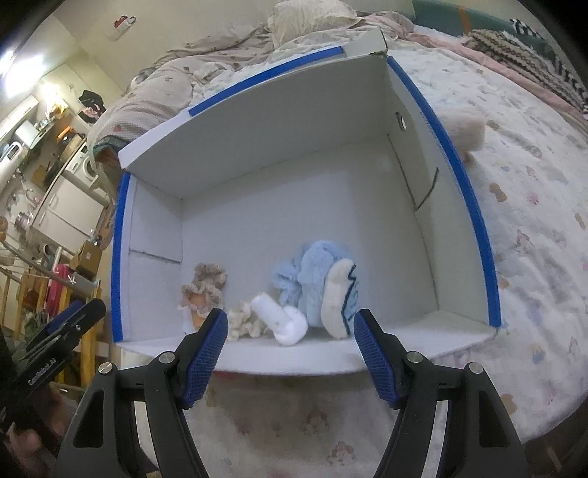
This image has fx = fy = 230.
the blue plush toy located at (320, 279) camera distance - 0.177 m
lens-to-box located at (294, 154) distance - 0.272 m
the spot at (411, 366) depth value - 0.067 m
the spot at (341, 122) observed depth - 0.220 m
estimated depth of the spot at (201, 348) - 0.081 m
